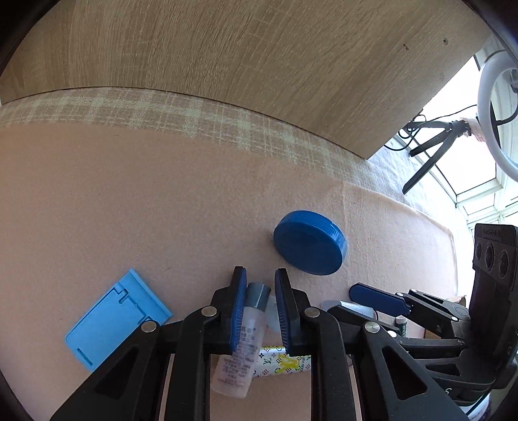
**For reaching the patterned tube at 282,363, does the wooden panel at 227,65 go up or down in the picture?**
Down.

**is the patterned tube at 282,363 left or right of the light blue flat stand at 117,316 in this picture?**
Right.

**For the wooden panel at 227,65 to end up at the light blue flat stand at 117,316, does it shift right or left?**
Left.

